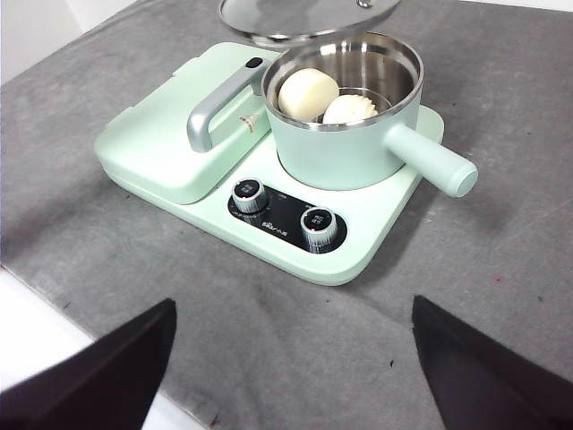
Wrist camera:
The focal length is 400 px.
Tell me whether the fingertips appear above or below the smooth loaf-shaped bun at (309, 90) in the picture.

below

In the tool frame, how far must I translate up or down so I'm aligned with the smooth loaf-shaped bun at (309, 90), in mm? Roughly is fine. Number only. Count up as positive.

40

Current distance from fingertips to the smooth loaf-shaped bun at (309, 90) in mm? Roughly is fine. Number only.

336

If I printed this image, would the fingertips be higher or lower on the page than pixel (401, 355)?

higher

